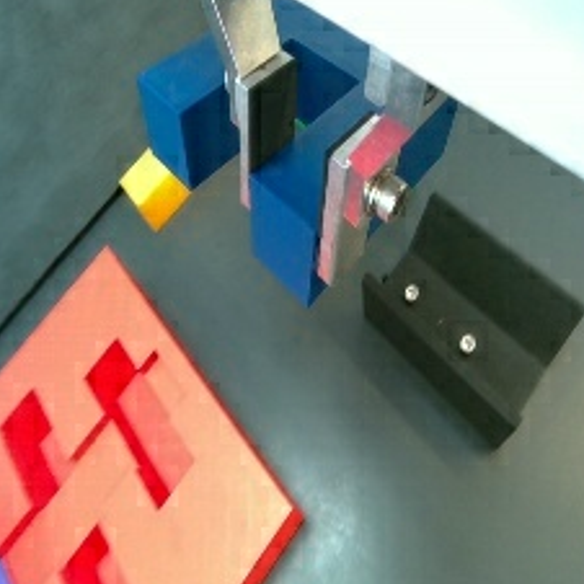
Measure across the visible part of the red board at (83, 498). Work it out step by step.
True span ≈ 17.9 cm
Opposite edges: (1, 557), (218, 402)
Span in the image = √((218 - 1)² + (557 - 402)²) = 267 px
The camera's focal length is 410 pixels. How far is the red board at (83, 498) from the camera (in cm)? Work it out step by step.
Depth = focal length · true span / span in the image = 410 · 17.9 / 267 = 27.5 cm
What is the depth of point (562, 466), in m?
0.267
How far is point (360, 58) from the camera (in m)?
0.198
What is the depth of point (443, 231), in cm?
31.5
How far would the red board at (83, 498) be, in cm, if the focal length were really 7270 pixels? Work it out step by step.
Depth = focal length · true span / span in the image = 7270 · 17.9 / 267 = 487.4 cm
